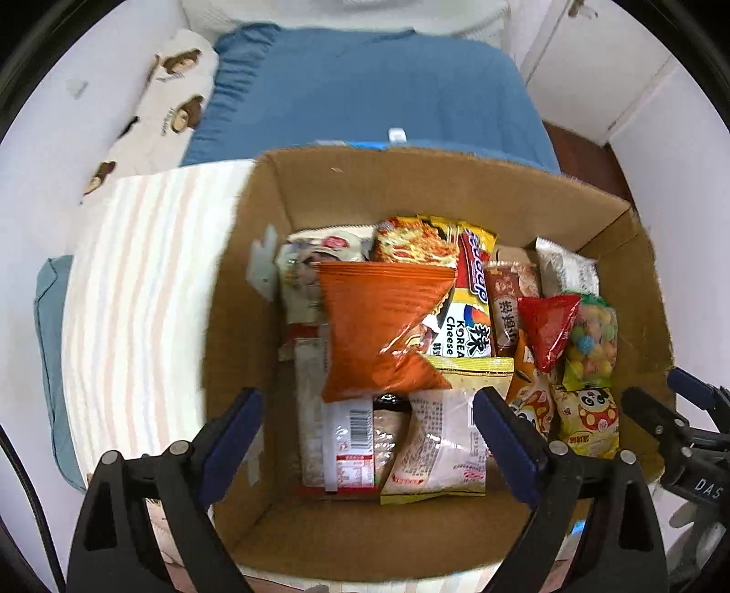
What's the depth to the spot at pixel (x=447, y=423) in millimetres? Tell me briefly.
About 168 millimeters from the camera.

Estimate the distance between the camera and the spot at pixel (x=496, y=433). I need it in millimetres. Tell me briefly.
Around 87 millimeters.

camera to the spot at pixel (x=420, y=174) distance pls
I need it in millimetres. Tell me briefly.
The depth is 178 millimeters.

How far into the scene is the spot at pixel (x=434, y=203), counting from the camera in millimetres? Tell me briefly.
207 millimeters.

